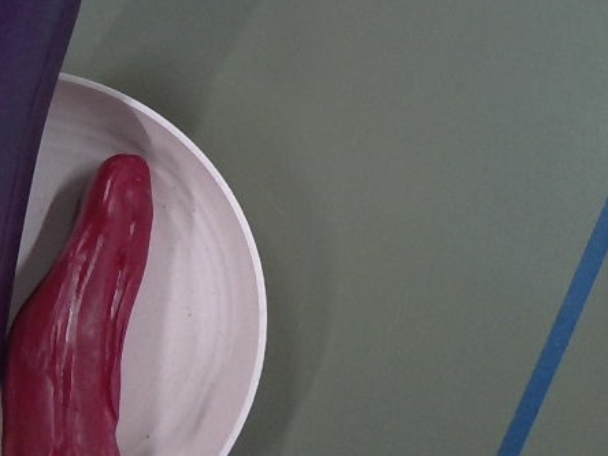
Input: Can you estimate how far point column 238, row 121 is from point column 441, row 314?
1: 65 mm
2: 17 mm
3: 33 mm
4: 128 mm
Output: 4
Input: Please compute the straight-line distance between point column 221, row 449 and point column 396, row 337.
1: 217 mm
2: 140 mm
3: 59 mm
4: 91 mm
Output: 4
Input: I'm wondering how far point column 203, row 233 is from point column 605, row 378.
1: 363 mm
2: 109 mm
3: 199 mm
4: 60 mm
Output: 3
